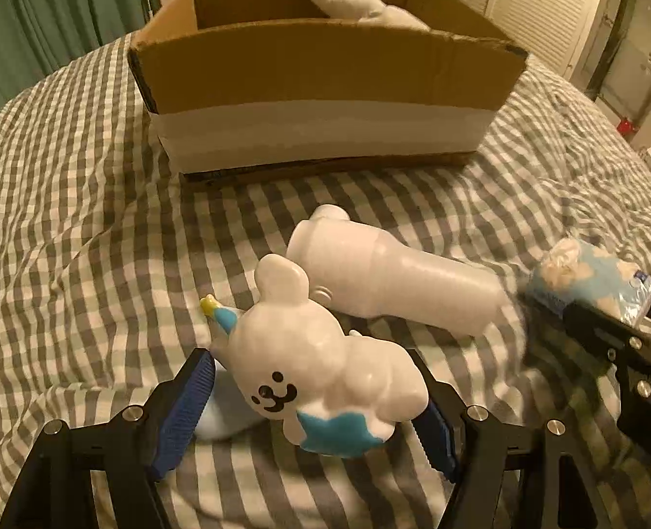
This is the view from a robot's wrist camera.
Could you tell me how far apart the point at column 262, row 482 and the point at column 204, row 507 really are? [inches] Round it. 1
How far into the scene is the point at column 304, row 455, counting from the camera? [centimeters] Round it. 10
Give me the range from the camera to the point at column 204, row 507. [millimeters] 84
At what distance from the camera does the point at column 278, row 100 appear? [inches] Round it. 5
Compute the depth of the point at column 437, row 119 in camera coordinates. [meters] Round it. 0.16
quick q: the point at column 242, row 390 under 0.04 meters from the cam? no
